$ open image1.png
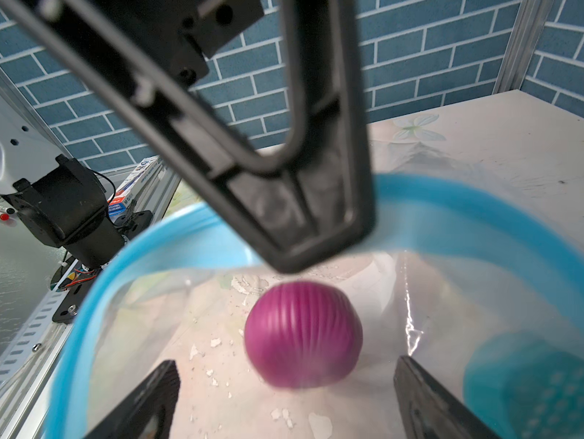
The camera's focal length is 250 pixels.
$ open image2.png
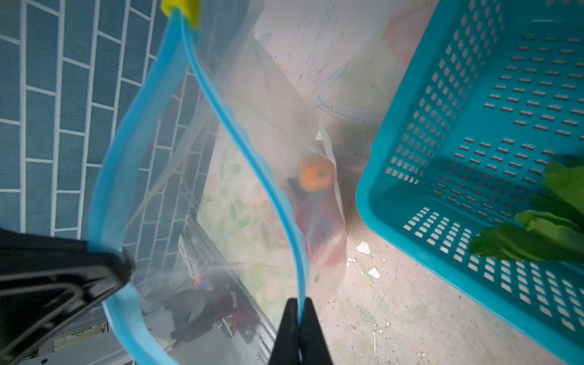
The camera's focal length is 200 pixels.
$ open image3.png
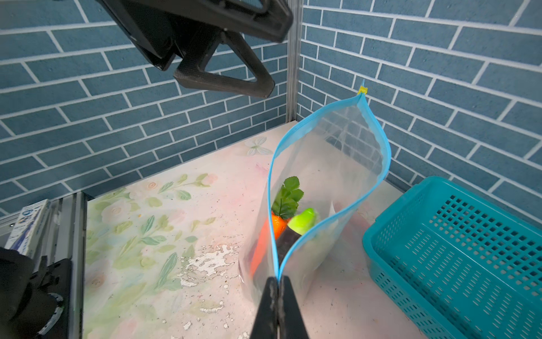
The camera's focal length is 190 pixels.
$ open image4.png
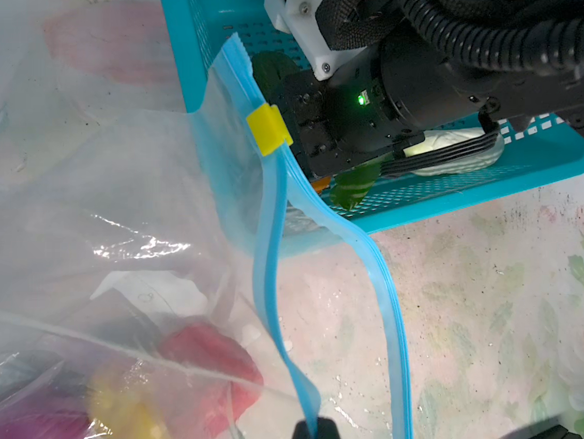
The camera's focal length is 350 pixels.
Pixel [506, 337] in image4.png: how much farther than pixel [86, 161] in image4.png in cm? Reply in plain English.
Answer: 7.5 cm behind.
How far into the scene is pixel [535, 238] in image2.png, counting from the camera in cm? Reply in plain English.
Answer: I'd say 17.2 cm.
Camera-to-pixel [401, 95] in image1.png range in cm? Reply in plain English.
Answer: That's 56.5 cm.
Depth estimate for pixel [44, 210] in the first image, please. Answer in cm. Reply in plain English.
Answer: Roughly 26.3 cm from the viewpoint.
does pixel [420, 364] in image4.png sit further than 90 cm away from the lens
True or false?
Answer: false
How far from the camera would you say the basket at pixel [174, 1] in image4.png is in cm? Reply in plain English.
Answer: Around 23.6 cm.
